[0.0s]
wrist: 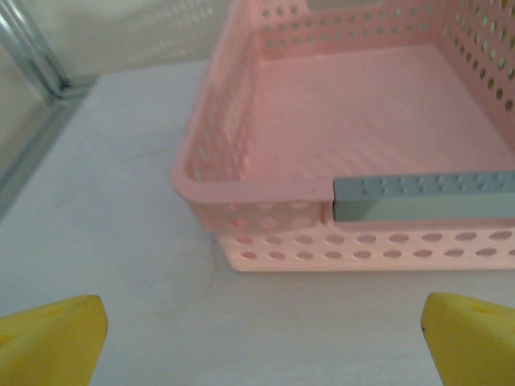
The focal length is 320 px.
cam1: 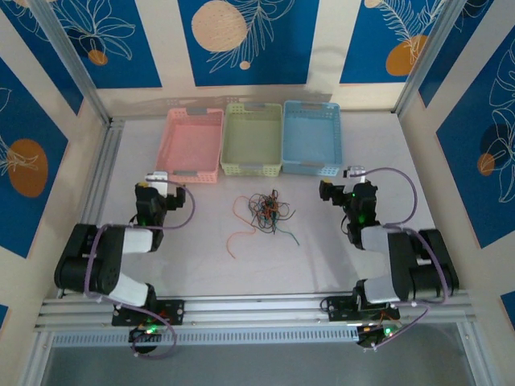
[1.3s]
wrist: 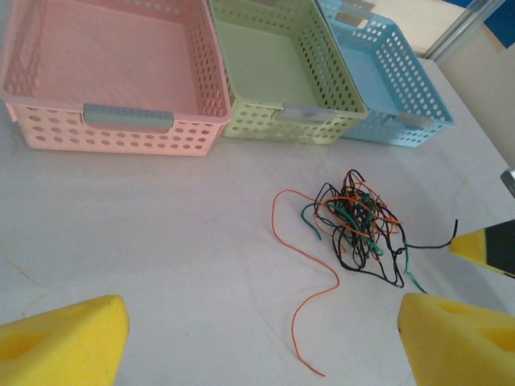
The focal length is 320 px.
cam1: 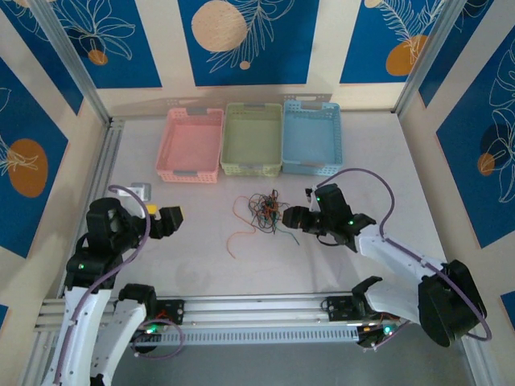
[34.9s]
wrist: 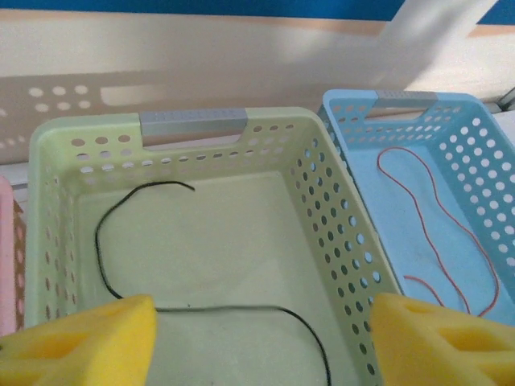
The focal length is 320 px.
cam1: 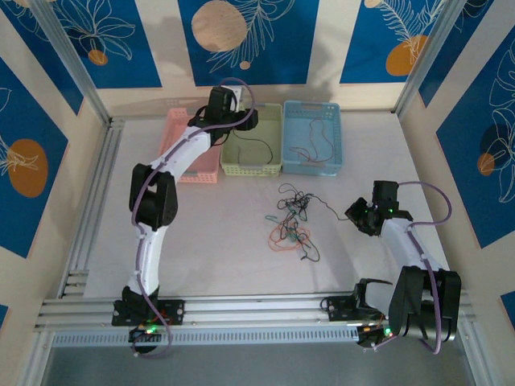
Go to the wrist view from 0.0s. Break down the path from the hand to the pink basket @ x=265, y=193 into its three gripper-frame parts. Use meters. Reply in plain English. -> To get to the pink basket @ x=265, y=193: 0.001 m to the right, 0.021 m up and 0.037 m forward.
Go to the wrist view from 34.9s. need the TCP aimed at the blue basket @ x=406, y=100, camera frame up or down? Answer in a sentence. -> Go up.
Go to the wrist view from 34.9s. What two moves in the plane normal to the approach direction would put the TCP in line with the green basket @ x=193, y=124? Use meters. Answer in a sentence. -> You'd go 0.050 m to the left and 0.016 m up.
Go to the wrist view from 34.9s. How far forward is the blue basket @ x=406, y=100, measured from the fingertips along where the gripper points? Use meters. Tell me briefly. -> The blue basket @ x=406, y=100: 0.259 m.
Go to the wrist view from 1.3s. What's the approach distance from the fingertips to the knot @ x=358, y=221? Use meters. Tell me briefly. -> About 0.296 m, forward only.
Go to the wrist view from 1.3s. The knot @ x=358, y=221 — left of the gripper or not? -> no
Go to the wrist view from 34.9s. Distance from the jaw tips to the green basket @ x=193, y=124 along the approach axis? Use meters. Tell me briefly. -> 0.162 m more.
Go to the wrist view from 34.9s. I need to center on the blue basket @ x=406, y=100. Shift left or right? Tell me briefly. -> Right for the blue basket @ x=406, y=100.
